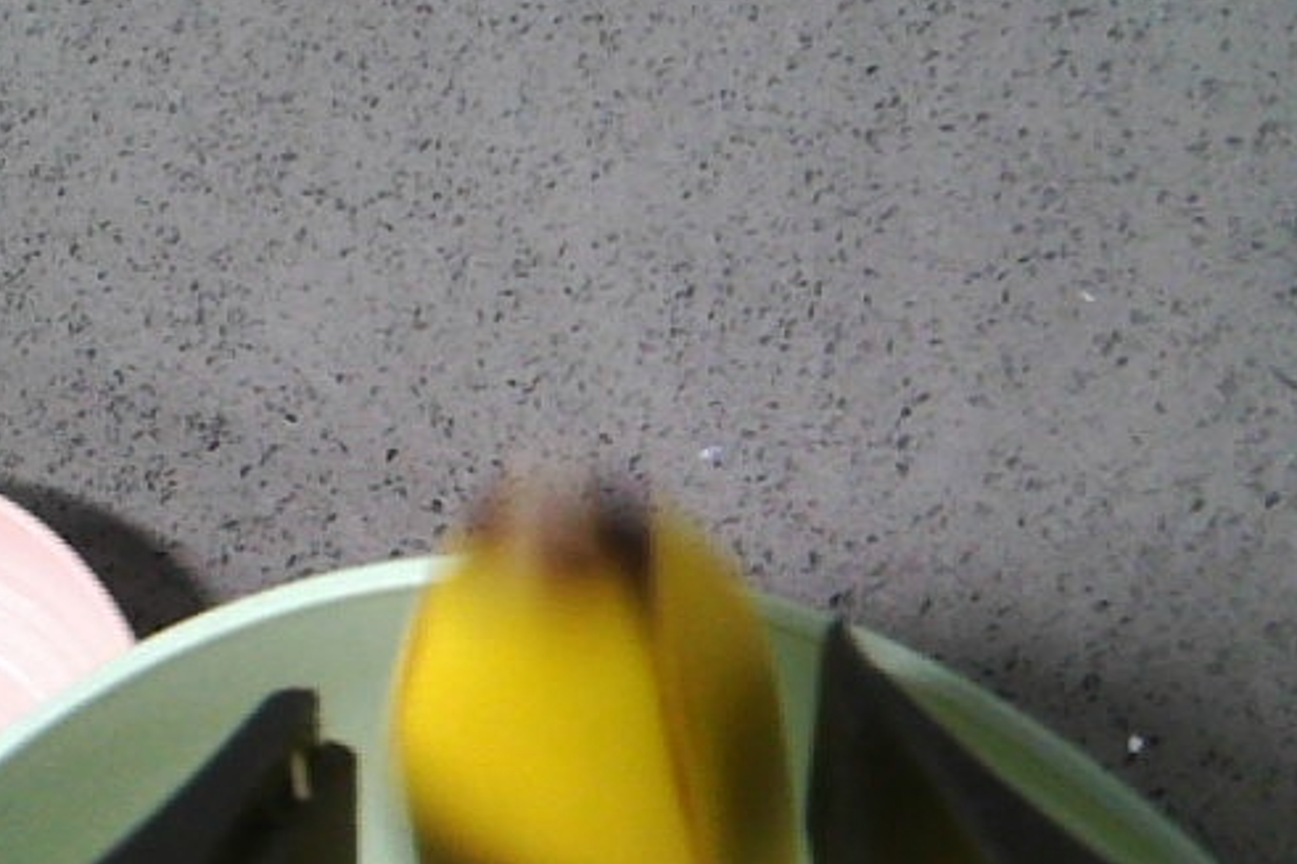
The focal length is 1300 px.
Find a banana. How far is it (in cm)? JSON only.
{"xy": [590, 746], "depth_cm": 11.6}
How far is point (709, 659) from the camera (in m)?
0.126
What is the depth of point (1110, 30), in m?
0.277
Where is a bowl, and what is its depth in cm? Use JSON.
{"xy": [72, 778], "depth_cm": 16.8}
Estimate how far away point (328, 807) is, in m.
0.106
